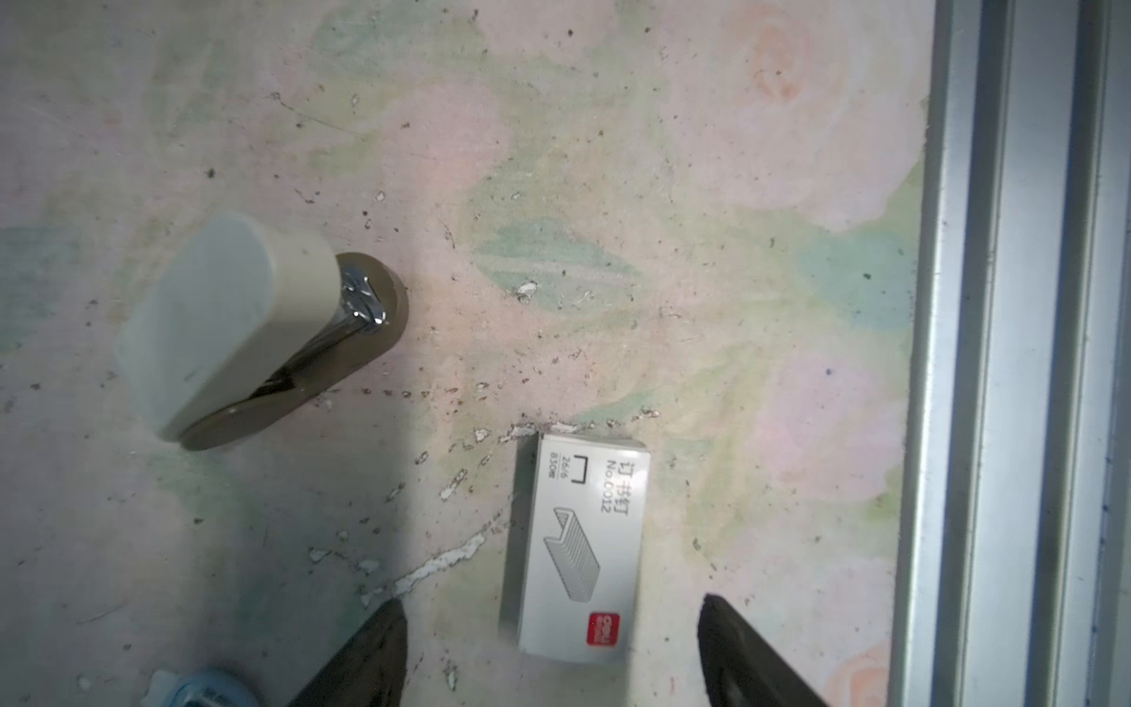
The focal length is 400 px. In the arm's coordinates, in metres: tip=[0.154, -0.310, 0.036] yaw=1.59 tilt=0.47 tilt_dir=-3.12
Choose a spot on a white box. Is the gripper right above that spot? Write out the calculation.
White box: pixel (576, 552)
Spot straight below the gripper: (547, 587)
Error right in the image ≈ 0.007 m
Error up in the image ≈ 0.009 m
Image right, in the arm's axes = (cos(yaw), sin(yaw)) = (cos(1.59), sin(1.59)) = (-0.019, 1.000)
Image up, in the arm's axes = (-sin(yaw), cos(yaw)) = (-1.000, -0.019)
Move = error right × image right + error up × image up = 0.007 × (-0.019, 1.000) + 0.009 × (-1.000, -0.019) = (-0.009, 0.007) m
New position = tip + move = (0.154, -0.310) + (-0.009, 0.007) = (0.145, -0.303) m
Distance to move = √((-0.009)² + 0.007²) = 0.011 m
Lined up (within 0.02 m)? 0.011 < 0.02, so yes
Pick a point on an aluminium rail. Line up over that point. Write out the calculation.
Aluminium rail: pixel (1009, 367)
Spot straight below the gripper: (547, 587)
Error right in the image ≈ 0.145 m
Error up in the image ≈ 0.055 m
Image right, in the arm's axes = (cos(yaw), sin(yaw)) = (cos(1.59), sin(1.59)) = (-0.019, 1.000)
Image up, in the arm's axes = (-sin(yaw), cos(yaw)) = (-1.000, -0.019)
Move = error right × image right + error up × image up = 0.145 × (-0.019, 1.000) + 0.055 × (-1.000, -0.019) = (-0.058, 0.144) m
New position = tip + move = (0.154, -0.310) + (-0.058, 0.144) = (0.096, -0.166) m
Distance to move = √((-0.058)² + 0.144²) = 0.155 m
Lined up before the move (within 0.02 m)? 0.155 ≥ 0.02, so no
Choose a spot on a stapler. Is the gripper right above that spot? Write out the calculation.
Stapler: pixel (244, 330)
Spot straight below the gripper: (547, 587)
Error right in the image ≈ -0.060 m
Error up in the image ≈ 0.061 m
Image right, in the arm's axes = (cos(yaw), sin(yaw)) = (cos(1.59), sin(1.59)) = (-0.019, 1.000)
Image up, in the arm's axes = (-sin(yaw), cos(yaw)) = (-1.000, -0.019)
Move = error right × image right + error up × image up = -0.060 × (-0.019, 1.000) + 0.061 × (-1.000, -0.019) = (-0.060, -0.061) m
New position = tip + move = (0.154, -0.310) + (-0.060, -0.061) = (0.094, -0.371) m
Distance to move = √((-0.060)² + (-0.061)²) = 0.086 m
Lined up (within 0.02 m)? 0.086 ≥ 0.02, so no
